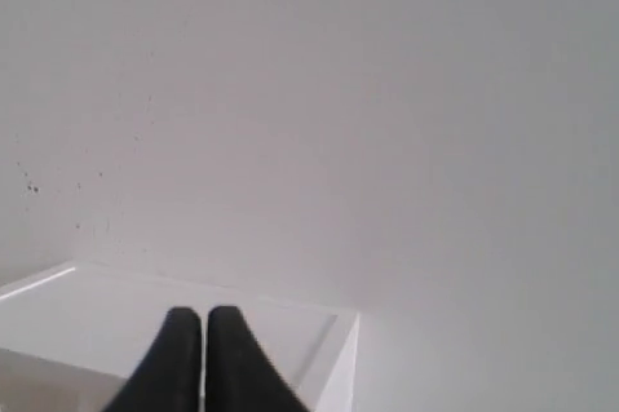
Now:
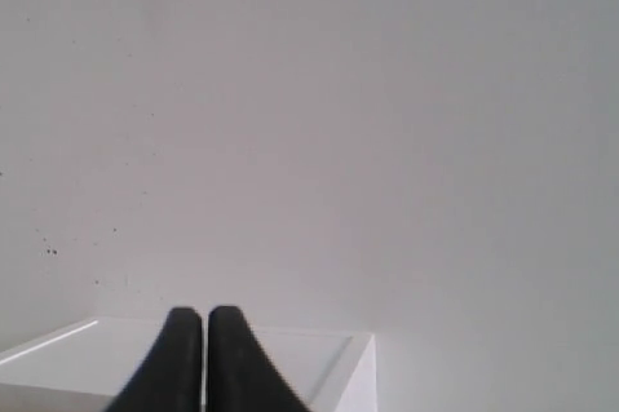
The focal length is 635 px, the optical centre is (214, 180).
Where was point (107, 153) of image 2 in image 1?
[98, 92]
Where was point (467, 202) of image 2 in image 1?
[478, 190]
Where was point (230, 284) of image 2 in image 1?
[217, 246]
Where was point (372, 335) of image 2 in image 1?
[358, 314]
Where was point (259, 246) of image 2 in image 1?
[251, 209]
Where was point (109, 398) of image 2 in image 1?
[79, 370]
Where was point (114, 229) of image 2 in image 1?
[99, 174]
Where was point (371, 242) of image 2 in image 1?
[370, 220]
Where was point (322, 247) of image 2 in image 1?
[318, 219]
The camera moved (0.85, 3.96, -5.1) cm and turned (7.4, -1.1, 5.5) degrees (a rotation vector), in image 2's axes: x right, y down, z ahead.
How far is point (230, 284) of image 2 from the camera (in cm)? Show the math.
Match in image 1: (217, 246)
Lens distortion: small
Corrected for the turn = (217, 246) rotated by (-7.4, 1.1, -5.5) degrees = (240, 329)
Parallax in y = 329 - 284 = 45 px
Pixels from centre = 329 - 180 = 149 px
Depth = (focal length · move down - pixels from centre · move ahead) / parallax = (635 · 3.96 - 149 · (-5.1)) / 45 = (2514.6 - (-759.9)) / 45 = 3274.5 / 45 = 72.8 cm
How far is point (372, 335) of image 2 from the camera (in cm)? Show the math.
Match in image 1: (358, 314)
Lens distortion: small
Corrected for the turn = (358, 314) rotated by (-7.4, 1.1, -5.5) degrees = (393, 387)
Parallax in y = 387 - 335 = 52 px
Pixels from centre = 387 - 180 = 207 px
Depth = (focal length · move down - pixels from centre · move ahead) / parallax = (635 · 3.96 - 207 · (-5.1)) / 52 = (2514.6 - (-1055.7)) / 52 = 3570.3 / 52 = 68.7 cm
